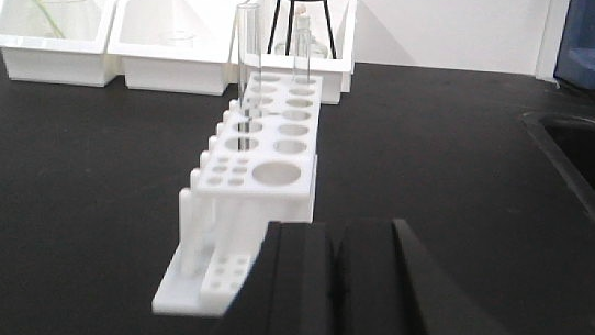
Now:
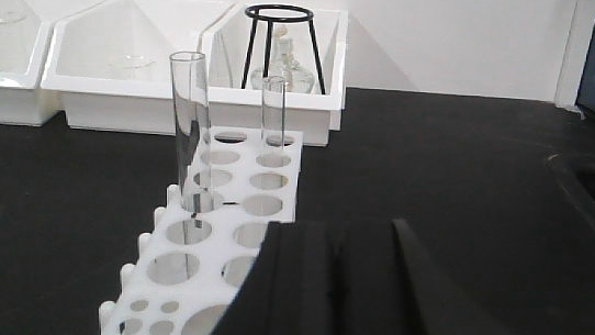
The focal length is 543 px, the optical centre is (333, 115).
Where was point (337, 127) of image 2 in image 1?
[347, 90]
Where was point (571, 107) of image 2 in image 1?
[549, 78]
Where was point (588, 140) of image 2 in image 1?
[559, 102]
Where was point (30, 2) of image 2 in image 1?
out of view
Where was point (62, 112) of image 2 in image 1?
[120, 76]
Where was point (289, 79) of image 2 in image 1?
[307, 50]
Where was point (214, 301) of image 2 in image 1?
[270, 159]
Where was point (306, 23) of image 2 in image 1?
[322, 3]
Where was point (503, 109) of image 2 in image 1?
[489, 79]
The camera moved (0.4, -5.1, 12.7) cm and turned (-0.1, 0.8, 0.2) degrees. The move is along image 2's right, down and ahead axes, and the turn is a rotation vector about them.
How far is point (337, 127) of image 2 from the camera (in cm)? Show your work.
Same point in image 1: (347, 90)
Lens distortion: small
Corrected for the turn = (347, 90) rotated by (0.1, -0.8, -0.2) degrees = (339, 89)
Parallax in y = 89 - 127 = -38 px
Pixels from centre = 89 - 115 = -26 px
Depth = (focal length · move down - pixels from centre · move ahead) / parallax = (543 · (-5.1) - (-26) · 12.7) / (-38) = (-2769.3 - (-330.2)) / (-38) = -2439.1 / (-38) = 64.2 cm
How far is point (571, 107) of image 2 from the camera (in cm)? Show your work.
Same point in image 1: (549, 78)
Lens distortion: small
Corrected for the turn = (549, 78) rotated by (0.1, -0.8, -0.2) degrees = (540, 77)
Parallax in x = 540 - 571 = -31 px
Pixels from centre = 540 - 333 = 207 px
Depth = (focal length · move right - pixels from centre · move ahead) / parallax = (543 · 0.4 - 207 · 12.7) / (-31) = (217.2 - 2628.9) / (-31) = -2411.7 / (-31) = 77.8 cm
